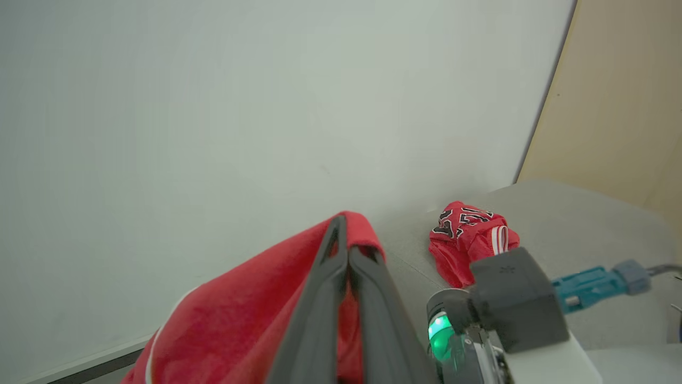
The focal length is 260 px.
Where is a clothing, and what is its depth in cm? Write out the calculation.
Pixel: (472, 236)
Opposite edges: (436, 264), (497, 213)
Size in the image = √((497 − 436)² + (264 − 213)²) = 80 px
Real size ≈ 15.7 cm
Distance from the camera = focal length × real size ÷ size in the image = 260 × 15.7 ÷ 80 = 51.0 cm
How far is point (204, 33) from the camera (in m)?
0.47
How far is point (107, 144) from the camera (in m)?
0.44
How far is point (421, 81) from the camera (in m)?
0.84
